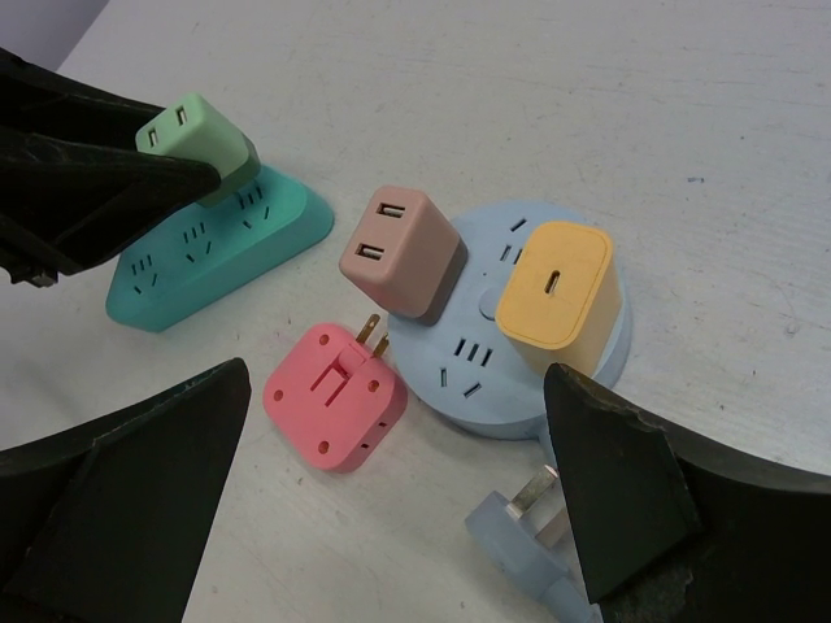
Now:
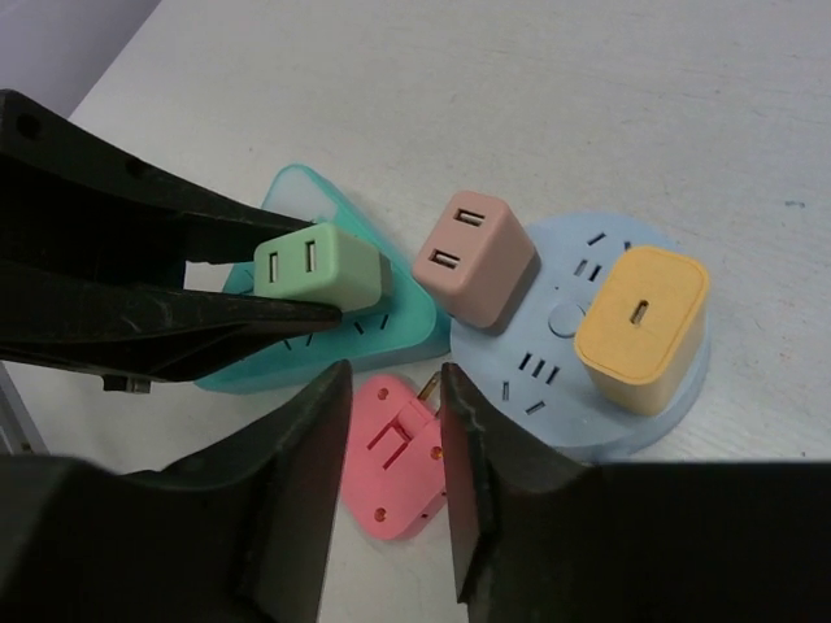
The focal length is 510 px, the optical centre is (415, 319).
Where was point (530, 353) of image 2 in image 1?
[464, 339]
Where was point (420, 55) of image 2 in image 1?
[345, 68]
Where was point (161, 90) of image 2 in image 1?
hidden
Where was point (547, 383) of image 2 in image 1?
[482, 365]
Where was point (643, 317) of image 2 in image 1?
[556, 286]
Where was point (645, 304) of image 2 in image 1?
[558, 274]
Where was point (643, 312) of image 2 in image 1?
[556, 281]
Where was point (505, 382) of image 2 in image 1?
[443, 369]
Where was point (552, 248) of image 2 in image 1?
[478, 237]
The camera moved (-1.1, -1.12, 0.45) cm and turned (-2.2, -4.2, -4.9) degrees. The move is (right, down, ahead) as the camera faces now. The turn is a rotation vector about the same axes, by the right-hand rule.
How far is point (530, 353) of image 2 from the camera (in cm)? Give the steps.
Match in image 1: (464, 339)
Lens distortion: small
Corrected for the turn = (464, 339) rotated by (2.2, 4.2, 4.9) degrees = (501, 325)
Disparity in x = 501 - 530 = -29 px
Pixels from centre = 501 - 415 = 86 px
Depth = (focal length * move right - pixels from centre * move ahead) / disparity = (510 * (-1.1) - 86 * 0.45) / (-29) = (-561 - 38.7) / (-29) = -599.7 / (-29) = 20.7 cm
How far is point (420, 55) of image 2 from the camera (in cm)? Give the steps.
Match in image 1: (345, 68)
Lens distortion: small
Corrected for the turn = (345, 68) rotated by (2.2, 4.2, 4.9) degrees = (404, 41)
Disparity in x = 404 - 420 = -16 px
Pixels from centre = 404 - 415 = -11 px
Depth = (focal length * move right - pixels from centre * move ahead) / disparity = (510 * (-1.1) - (-11) * 0.45) / (-16) = (-561 - (-4.95)) / (-16) = -556.05 / (-16) = 34.8 cm
